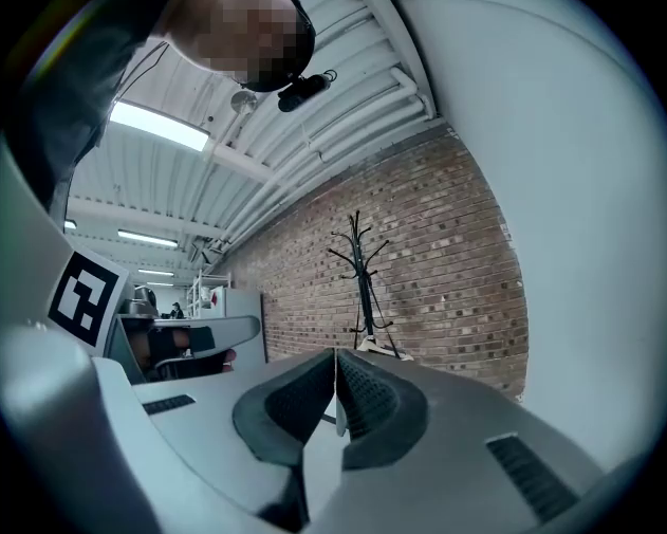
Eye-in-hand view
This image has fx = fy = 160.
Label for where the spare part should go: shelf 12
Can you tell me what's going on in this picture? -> A fisheye view from a gripper with dark-padded fingers shows an indoor space with a brick wall, a white ceiling with pipes, and a person with a blurred face leaning in at the top.
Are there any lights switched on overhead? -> Yes, several ceiling lights are on.
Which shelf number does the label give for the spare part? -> Shelf 12
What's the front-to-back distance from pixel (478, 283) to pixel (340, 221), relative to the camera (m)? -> 0.69 metres farther.
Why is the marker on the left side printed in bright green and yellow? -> It isn't; it's black and white.
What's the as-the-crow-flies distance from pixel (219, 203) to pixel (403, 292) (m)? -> roughly 2.84 metres
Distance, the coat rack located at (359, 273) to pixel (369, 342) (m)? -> I'd say 0.40 metres.
